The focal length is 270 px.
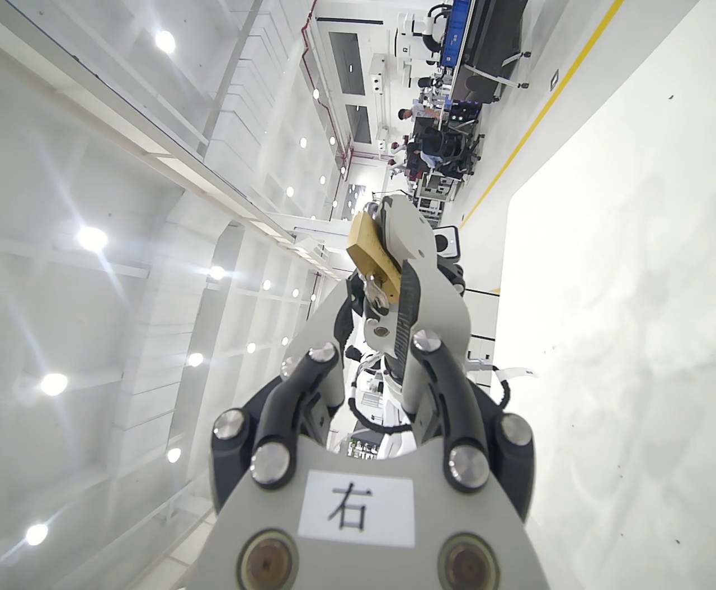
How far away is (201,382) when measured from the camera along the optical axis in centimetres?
473.7

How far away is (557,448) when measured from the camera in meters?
0.34

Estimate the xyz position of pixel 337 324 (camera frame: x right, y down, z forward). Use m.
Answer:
(-0.007, 0.020, 0.121)

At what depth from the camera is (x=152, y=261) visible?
3593 millimetres

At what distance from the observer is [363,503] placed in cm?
6.2

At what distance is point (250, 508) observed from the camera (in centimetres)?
6.2

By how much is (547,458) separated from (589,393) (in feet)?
0.41

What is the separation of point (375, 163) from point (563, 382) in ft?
26.69

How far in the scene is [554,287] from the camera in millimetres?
419

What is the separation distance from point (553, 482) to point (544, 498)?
3.2 cm

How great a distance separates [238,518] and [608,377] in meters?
0.39

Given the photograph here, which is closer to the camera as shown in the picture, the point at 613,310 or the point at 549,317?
the point at 613,310

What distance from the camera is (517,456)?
2.92 inches

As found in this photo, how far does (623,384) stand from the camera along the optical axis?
262mm

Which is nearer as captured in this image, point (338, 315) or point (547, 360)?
point (338, 315)

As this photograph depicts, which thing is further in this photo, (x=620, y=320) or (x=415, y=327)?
(x=620, y=320)

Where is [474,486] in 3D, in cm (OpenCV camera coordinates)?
(3.0, 5.1, 6.3)
